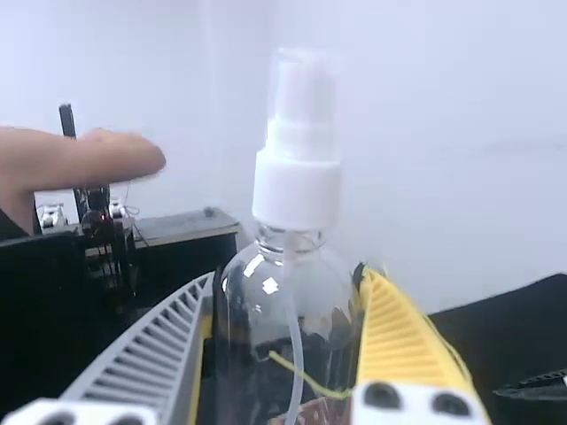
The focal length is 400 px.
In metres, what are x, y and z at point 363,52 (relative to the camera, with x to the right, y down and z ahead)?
(0.208, -0.355, 0.931)

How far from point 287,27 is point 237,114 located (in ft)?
1.299

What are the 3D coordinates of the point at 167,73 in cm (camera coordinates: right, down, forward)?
(-40.8, -51.6, 156.6)

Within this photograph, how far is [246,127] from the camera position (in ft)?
4.941

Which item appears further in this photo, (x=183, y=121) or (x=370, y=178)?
(x=183, y=121)

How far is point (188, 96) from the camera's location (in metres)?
1.605

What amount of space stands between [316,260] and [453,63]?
729 millimetres

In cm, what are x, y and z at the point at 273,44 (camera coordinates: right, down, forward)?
(0.0, -52.3, 130.2)

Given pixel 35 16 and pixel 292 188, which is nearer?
pixel 292 188

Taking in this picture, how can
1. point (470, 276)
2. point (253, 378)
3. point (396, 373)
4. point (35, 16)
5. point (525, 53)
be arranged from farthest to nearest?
point (35, 16), point (470, 276), point (525, 53), point (253, 378), point (396, 373)

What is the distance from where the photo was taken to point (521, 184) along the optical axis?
63.9cm

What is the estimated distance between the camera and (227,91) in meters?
1.561

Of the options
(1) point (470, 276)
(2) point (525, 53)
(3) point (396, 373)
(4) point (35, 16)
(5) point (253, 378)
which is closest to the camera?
(3) point (396, 373)

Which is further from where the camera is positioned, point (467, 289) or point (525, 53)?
point (467, 289)

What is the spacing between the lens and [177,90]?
62.61 inches

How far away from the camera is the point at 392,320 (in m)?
0.101

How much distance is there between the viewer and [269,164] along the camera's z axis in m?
0.105

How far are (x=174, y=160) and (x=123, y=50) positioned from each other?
0.447 meters

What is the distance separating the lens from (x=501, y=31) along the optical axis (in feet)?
2.031

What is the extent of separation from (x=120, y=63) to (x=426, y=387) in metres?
1.659

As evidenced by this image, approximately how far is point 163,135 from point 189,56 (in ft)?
1.066

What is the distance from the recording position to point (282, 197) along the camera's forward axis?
105 millimetres

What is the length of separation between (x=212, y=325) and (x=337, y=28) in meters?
1.031
